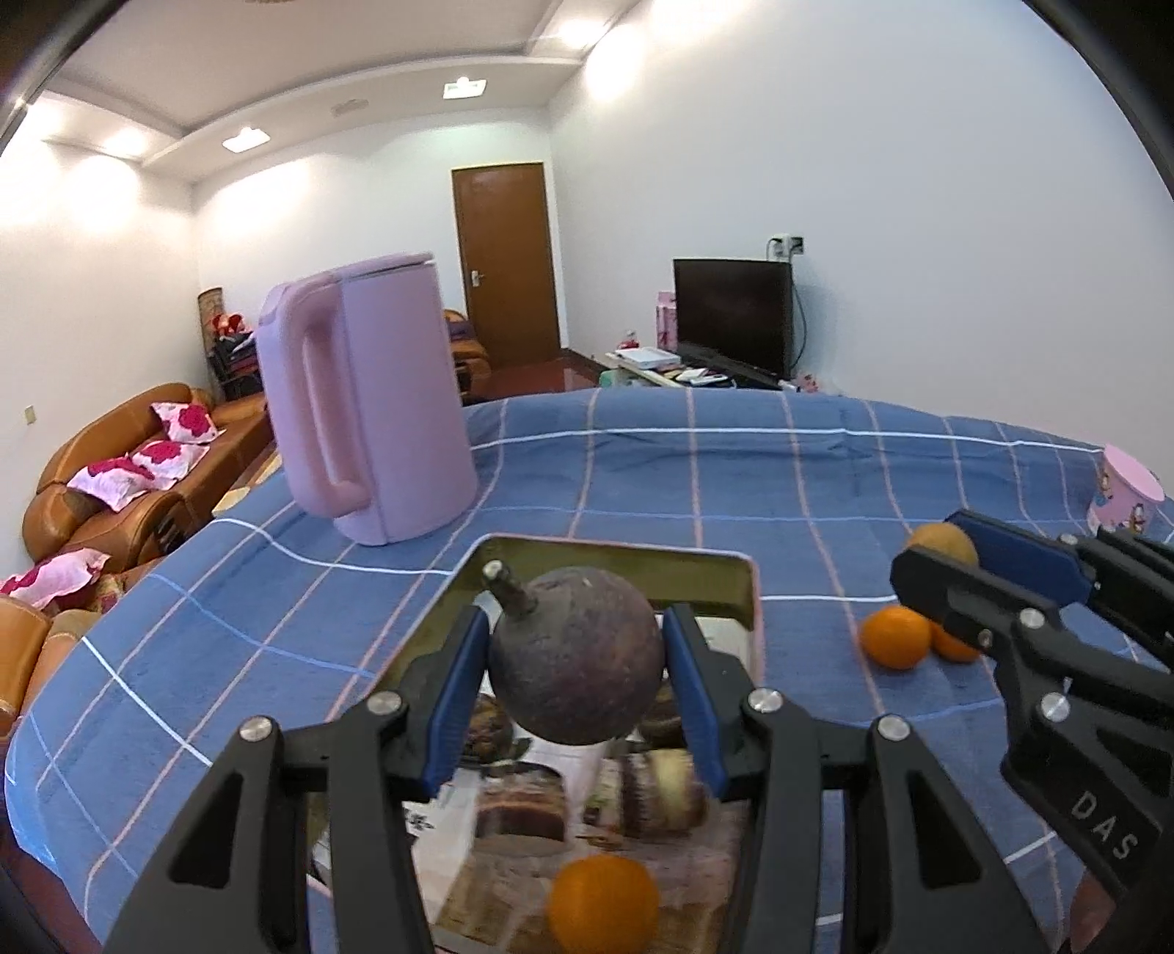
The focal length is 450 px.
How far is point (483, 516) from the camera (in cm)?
35.9
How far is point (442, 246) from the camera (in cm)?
351.0
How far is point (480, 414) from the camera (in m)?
0.44
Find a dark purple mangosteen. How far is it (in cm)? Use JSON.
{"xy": [577, 657], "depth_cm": 9.7}
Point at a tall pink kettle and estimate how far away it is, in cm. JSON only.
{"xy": [367, 404], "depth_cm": 28.3}
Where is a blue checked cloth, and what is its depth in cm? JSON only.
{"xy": [661, 485], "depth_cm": 36.2}
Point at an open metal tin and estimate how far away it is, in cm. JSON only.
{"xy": [723, 569], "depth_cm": 21.8}
